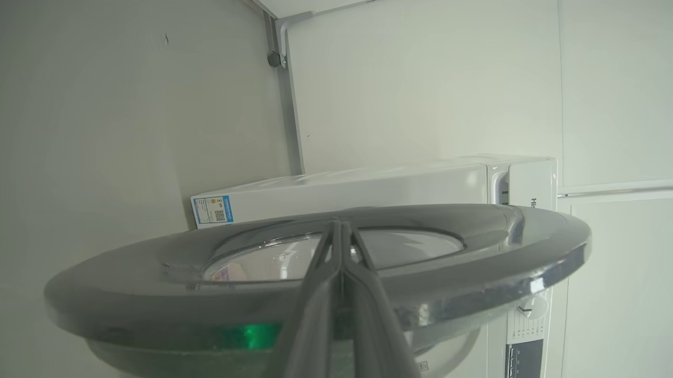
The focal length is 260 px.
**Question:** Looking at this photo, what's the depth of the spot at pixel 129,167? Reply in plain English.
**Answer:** The range from the camera to the spot at pixel 129,167 is 481 millimetres.

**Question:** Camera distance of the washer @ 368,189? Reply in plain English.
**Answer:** The camera's distance to the washer @ 368,189 comes out to 457 millimetres.

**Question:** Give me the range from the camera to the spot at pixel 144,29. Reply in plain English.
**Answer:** Looking through the camera, the spot at pixel 144,29 is about 504 millimetres away.

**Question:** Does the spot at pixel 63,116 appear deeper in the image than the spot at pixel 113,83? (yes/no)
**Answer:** no

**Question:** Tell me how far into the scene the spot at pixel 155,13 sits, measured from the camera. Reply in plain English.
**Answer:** The camera is separated from the spot at pixel 155,13 by 525 millimetres.

